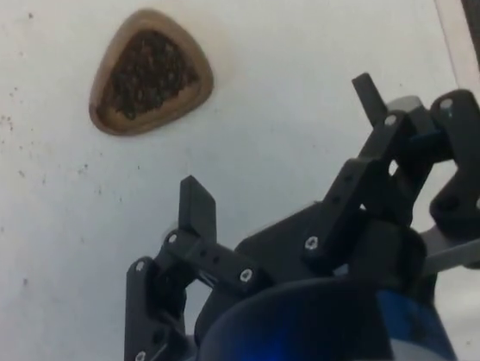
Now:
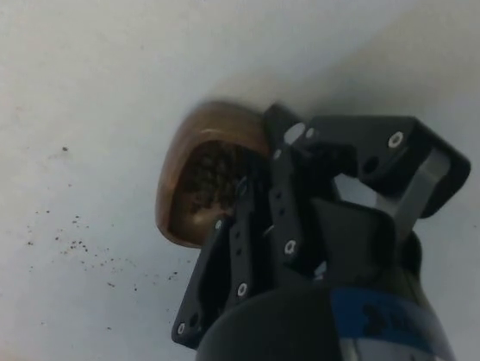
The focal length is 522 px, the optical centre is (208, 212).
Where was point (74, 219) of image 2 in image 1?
[11, 92]
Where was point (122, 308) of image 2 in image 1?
[24, 204]
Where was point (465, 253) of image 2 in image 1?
[306, 171]
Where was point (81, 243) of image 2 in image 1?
[9, 120]
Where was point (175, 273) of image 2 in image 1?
[85, 166]
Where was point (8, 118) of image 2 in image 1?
out of view
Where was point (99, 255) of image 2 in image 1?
[22, 136]
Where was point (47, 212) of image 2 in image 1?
out of view
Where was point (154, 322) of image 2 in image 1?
[50, 225]
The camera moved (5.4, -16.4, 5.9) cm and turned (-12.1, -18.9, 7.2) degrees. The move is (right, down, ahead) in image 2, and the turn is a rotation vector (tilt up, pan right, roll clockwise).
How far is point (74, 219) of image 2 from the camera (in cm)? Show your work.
Same point in image 1: (11, 92)
Lens distortion: small
Without the rotation = (11, 92) rotated by (12.1, 18.9, -7.2) degrees = (165, -3)
Disparity in y = -3 - 219 = -222 px
Pixels from centre = -3 - 212 = -215 px
Depth = (focal length × move down - pixels from centre × move ahead) / disparity = (522 × (-16.4) - (-215) × 5.9) / (-222) = (-8560.8 - (-1268.5)) / (-222) = -7292.3 / (-222) = 32.8 cm
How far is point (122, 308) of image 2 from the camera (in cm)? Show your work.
Same point in image 1: (24, 204)
Lens distortion: small
Without the rotation = (24, 204) rotated by (12.1, 18.9, -7.2) degrees = (195, 107)
Disparity in y = 107 - 308 = -201 px
Pixels from centre = 107 - 212 = -105 px
Depth = (focal length × move down - pixels from centre × move ahead) / disparity = (522 × (-16.4) - (-105) × 5.9) / (-201) = (-8560.8 - (-619.5)) / (-201) = -7941.3 / (-201) = 39.5 cm
